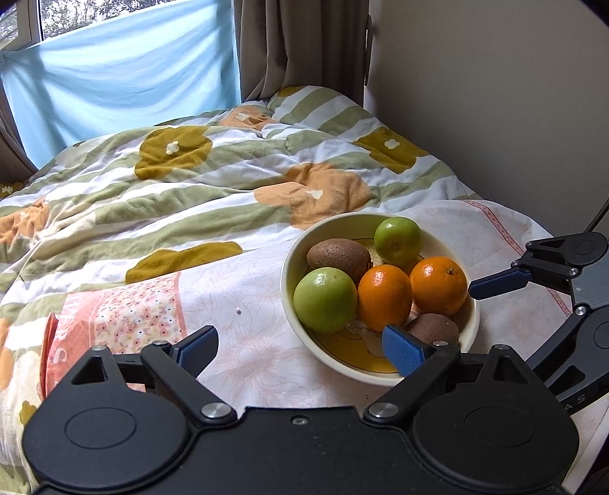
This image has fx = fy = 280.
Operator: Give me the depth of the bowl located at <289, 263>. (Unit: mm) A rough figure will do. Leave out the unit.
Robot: 272
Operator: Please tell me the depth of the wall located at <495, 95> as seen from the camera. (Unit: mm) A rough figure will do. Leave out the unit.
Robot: 649
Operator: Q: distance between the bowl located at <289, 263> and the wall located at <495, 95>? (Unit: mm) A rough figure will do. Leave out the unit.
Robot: 945
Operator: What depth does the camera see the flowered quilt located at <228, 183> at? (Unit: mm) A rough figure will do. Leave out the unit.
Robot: 712
